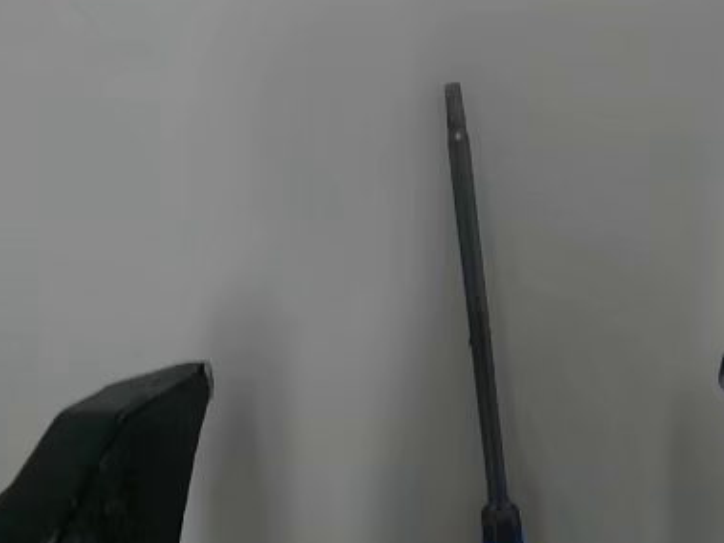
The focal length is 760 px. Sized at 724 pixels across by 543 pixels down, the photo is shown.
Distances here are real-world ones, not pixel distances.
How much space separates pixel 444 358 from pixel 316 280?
0.024 m

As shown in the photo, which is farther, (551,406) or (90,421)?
(551,406)

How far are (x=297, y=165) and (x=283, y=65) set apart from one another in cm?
1.5

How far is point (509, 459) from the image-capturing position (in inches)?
4.68

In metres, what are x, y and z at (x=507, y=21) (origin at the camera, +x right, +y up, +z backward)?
(0.022, 0.037, -0.113)

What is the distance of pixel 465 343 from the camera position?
0.118 metres

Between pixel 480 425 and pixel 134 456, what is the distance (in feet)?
0.196

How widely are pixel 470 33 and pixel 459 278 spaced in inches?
1.45

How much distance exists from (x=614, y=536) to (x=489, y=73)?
7.6 cm

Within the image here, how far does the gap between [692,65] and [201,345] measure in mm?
88

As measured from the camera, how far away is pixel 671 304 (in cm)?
11.6

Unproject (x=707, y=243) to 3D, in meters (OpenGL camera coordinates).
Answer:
(0.054, 0.004, -0.115)

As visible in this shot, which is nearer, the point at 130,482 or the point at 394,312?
the point at 130,482

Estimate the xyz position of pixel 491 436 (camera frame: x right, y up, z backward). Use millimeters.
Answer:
(21, -26, -117)

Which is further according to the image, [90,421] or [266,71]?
[266,71]

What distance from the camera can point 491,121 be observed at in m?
0.116

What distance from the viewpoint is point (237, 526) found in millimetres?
124

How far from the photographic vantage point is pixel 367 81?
0.115m

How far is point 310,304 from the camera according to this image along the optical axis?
11.9 cm

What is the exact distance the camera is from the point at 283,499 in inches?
4.84

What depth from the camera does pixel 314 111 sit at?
0.115 m
